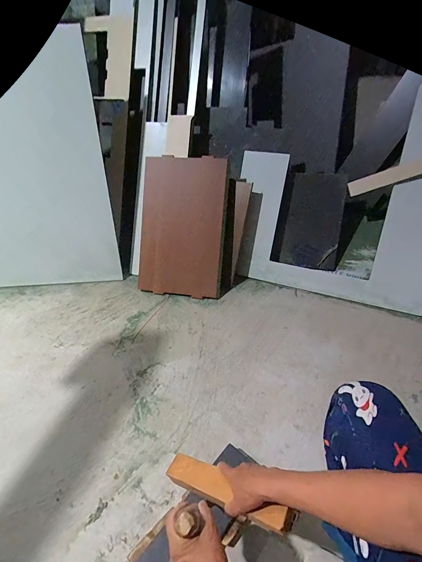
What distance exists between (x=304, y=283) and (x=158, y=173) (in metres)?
0.732

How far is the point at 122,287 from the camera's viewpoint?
1258mm

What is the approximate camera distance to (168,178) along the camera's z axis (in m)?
1.128

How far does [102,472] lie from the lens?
0.697m

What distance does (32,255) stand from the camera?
1279 mm

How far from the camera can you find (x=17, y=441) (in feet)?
2.445

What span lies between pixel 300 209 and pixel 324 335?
55.7 cm

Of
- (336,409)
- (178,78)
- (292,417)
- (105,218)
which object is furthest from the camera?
(105,218)

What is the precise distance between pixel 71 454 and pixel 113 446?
4.01 inches

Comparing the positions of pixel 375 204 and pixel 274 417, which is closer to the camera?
pixel 274 417

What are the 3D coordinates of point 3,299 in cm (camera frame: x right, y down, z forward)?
(-83.6, 7.5, 118.0)

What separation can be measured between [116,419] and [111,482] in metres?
0.154

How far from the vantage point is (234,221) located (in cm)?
116.9

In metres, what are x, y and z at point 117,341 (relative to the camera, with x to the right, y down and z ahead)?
(-0.325, 0.213, 1.022)

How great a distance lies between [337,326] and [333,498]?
2.498 ft

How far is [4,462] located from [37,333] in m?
0.434

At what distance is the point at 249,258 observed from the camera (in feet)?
4.183

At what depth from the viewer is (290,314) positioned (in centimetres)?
111.6

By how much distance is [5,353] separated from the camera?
3.166ft

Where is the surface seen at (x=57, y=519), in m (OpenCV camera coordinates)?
(-0.328, 0.511, 0.626)

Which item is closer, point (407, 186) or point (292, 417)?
point (292, 417)

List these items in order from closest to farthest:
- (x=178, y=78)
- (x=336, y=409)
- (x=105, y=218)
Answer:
(x=336, y=409) → (x=178, y=78) → (x=105, y=218)

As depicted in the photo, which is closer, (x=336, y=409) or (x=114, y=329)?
(x=336, y=409)
